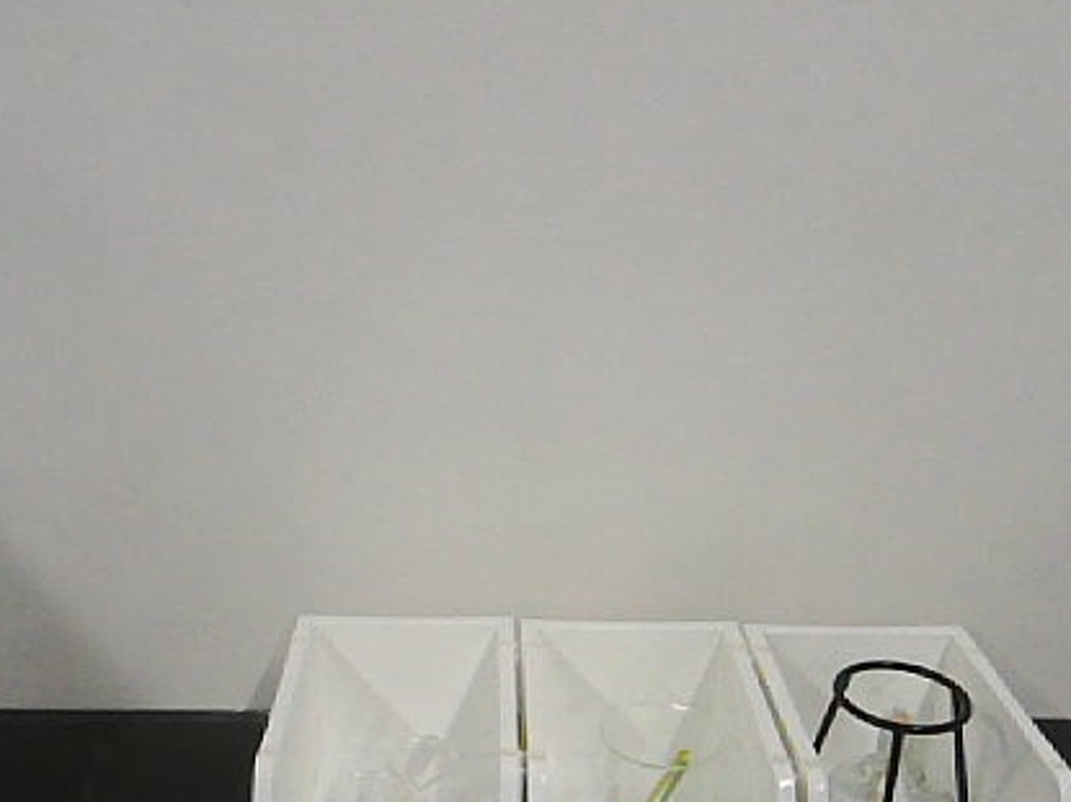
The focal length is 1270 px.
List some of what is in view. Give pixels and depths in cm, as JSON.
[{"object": "black wire tripod stand", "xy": [837, 705], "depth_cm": 89.0}, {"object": "small beaker in middle bin", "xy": [638, 741], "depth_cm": 90.5}]
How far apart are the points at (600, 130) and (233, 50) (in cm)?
23.9
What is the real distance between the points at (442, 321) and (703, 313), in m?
0.179
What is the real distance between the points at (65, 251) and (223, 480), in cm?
18.8
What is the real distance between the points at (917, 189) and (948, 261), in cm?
5.5
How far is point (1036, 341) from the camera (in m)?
0.881
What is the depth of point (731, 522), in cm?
92.8
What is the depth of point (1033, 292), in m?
0.867
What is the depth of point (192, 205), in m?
0.845
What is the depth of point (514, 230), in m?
0.849
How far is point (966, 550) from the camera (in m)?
0.947
